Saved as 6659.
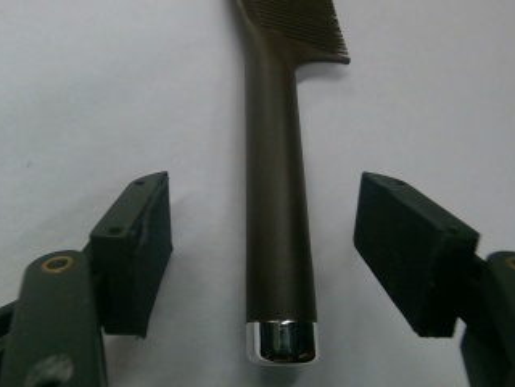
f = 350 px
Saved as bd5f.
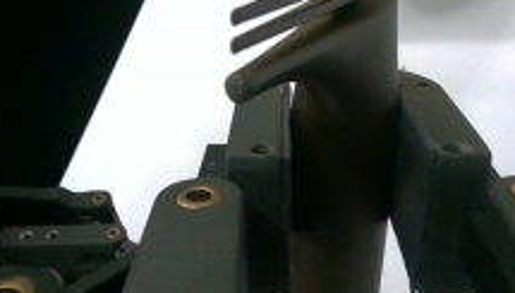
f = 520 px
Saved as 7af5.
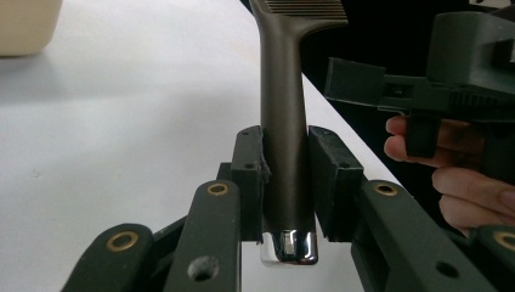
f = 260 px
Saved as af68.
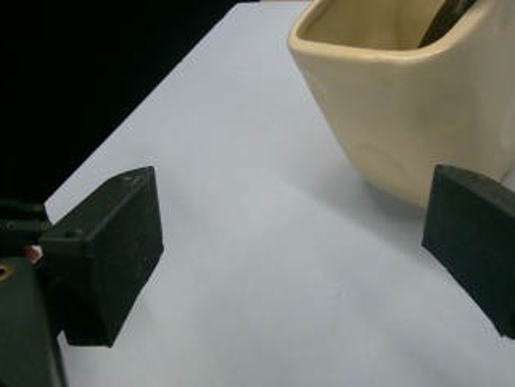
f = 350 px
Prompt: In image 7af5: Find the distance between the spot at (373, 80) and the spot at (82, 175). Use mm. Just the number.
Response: 174

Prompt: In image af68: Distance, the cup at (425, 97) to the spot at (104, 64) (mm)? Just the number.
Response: 1167

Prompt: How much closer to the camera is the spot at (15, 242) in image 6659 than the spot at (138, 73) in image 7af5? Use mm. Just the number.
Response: 105

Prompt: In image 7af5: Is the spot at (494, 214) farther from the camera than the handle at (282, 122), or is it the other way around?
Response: spot at (494, 214)

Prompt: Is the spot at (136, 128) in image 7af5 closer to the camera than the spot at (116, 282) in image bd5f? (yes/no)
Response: No

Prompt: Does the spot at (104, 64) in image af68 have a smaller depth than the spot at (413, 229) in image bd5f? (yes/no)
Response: No

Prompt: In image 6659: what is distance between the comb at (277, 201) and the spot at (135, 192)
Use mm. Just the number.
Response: 42

